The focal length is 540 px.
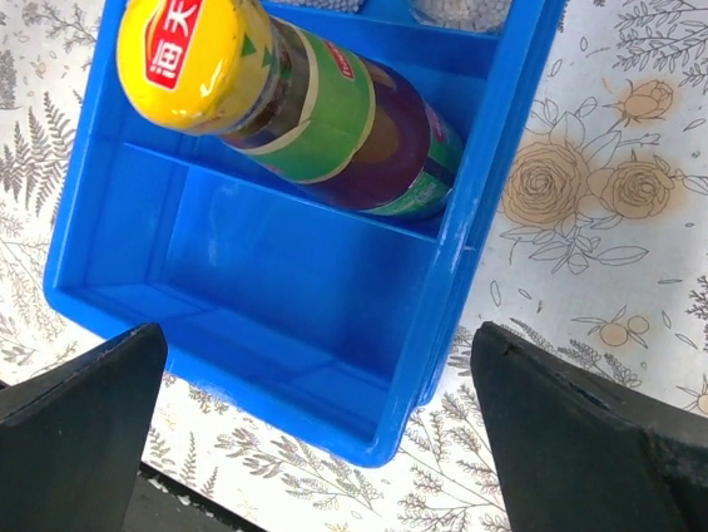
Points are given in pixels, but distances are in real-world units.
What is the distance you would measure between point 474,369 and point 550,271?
0.134 metres

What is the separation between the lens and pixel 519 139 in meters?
0.267

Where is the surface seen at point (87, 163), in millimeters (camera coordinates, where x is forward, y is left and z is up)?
(260, 133, 51)

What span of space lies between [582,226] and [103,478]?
0.230 metres

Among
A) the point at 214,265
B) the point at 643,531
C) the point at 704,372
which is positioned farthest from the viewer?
the point at 214,265

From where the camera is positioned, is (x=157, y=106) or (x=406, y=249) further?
(x=406, y=249)

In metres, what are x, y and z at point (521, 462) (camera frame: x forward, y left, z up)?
(0.115, -0.035, -0.041)

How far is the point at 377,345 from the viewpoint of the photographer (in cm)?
29.3

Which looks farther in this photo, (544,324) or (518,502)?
(544,324)

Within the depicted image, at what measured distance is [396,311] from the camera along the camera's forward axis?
0.952ft

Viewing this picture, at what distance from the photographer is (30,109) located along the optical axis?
0.390 metres

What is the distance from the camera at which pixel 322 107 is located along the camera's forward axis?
13.5 centimetres

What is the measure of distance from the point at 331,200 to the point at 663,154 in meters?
0.161

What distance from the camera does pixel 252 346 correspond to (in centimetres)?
27.7

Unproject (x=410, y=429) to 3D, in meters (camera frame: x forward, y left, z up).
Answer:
(0.291, -0.029, -0.087)

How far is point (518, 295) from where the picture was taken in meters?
0.271

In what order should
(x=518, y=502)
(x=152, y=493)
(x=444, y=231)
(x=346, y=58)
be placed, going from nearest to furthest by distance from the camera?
(x=518, y=502), (x=346, y=58), (x=444, y=231), (x=152, y=493)

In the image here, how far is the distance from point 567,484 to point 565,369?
2.2 cm

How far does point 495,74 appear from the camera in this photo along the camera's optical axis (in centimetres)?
19.1

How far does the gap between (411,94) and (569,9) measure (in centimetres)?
12.9

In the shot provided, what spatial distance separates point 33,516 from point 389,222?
17.6cm

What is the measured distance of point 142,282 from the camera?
325 mm

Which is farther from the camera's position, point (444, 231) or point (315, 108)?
point (444, 231)
